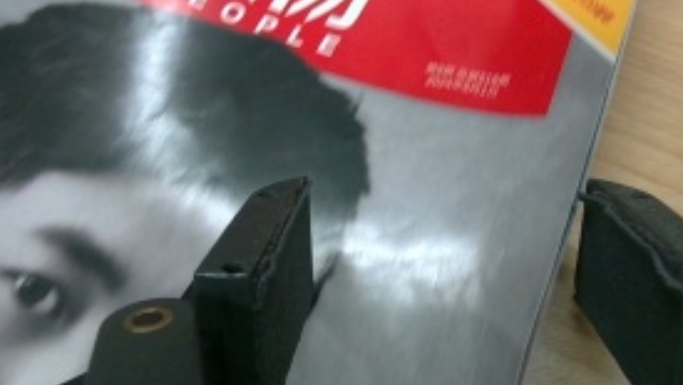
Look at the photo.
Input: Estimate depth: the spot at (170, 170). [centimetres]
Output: 11.7 centimetres
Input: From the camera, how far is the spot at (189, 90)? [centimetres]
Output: 13.5 centimetres
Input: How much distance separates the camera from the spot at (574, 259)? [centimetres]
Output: 9.7 centimetres
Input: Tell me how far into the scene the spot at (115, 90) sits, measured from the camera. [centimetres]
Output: 14.0 centimetres
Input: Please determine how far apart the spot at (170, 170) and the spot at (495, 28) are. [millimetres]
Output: 84 millimetres
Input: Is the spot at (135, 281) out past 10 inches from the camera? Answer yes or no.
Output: no
